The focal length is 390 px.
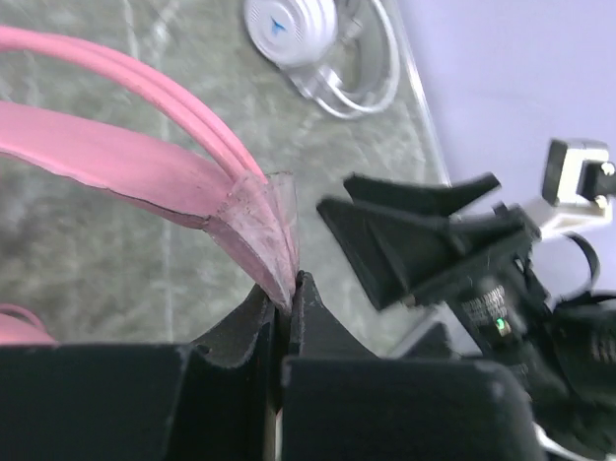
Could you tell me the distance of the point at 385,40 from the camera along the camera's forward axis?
0.496 meters

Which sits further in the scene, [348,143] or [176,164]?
[348,143]

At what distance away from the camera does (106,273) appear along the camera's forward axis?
0.313 m

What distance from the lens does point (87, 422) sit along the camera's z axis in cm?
3.1

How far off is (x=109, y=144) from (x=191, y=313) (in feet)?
0.873

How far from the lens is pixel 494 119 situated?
600mm

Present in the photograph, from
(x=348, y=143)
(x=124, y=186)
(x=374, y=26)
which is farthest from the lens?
(x=374, y=26)

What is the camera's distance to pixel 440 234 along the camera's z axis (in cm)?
22.3

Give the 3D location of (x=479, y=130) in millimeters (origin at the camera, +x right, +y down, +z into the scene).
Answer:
(277, -162, 622)

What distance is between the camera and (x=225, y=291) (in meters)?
0.378

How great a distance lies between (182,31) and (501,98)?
46.2 cm

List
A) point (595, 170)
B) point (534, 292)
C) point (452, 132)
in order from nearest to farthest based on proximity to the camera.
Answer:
point (595, 170)
point (534, 292)
point (452, 132)

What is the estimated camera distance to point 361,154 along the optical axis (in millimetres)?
513

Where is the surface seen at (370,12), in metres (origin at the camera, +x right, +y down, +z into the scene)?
(0.084, -0.293, 0.517)

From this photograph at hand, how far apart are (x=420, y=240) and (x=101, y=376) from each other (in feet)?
0.711

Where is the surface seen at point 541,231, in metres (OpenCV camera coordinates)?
(0.131, 0.001, 0.214)

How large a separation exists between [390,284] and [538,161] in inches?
18.31

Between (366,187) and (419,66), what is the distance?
42.8 cm

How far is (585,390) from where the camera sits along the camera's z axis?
0.764 ft

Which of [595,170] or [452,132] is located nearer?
[595,170]

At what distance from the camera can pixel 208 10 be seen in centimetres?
38.8

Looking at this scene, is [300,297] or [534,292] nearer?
[300,297]
